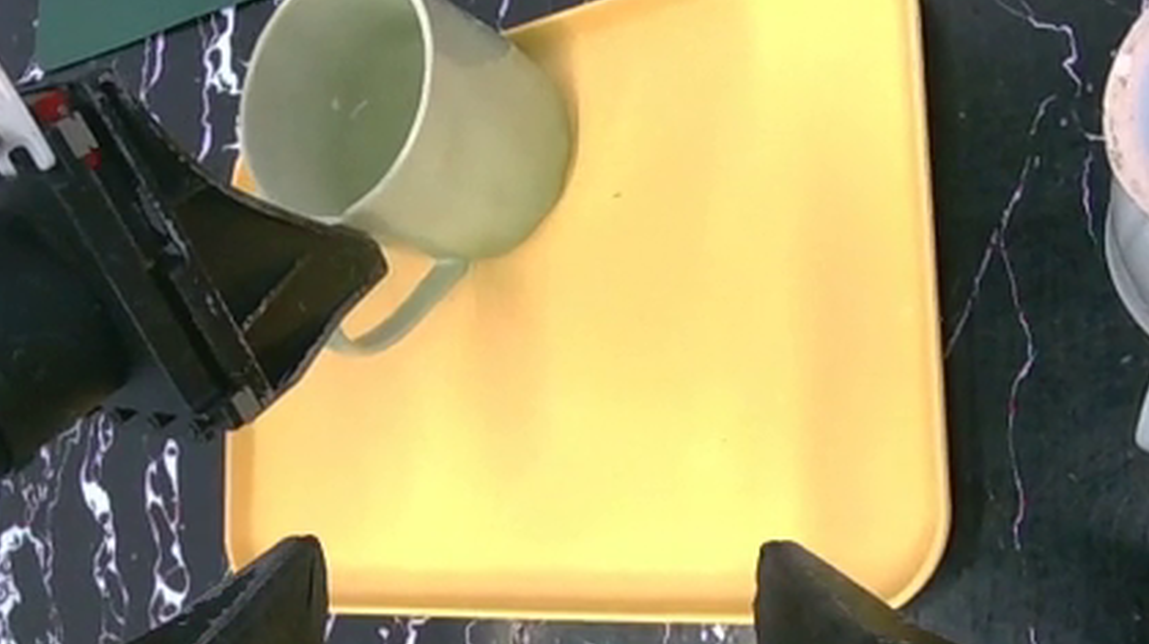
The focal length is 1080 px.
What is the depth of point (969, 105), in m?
0.324
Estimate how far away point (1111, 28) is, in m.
0.304
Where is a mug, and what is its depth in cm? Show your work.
Location: (396, 69)
Opposite edges: (280, 10), (481, 259)
Size in pixels = √((481 - 280)² + (259 - 10)²) = 320 px
Actual size ≈ 11.0 cm
Distance = focal length · actual size / size in pixels = 1080 · 11.0 / 320 = 37.1 cm
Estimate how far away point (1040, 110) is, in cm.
31.3
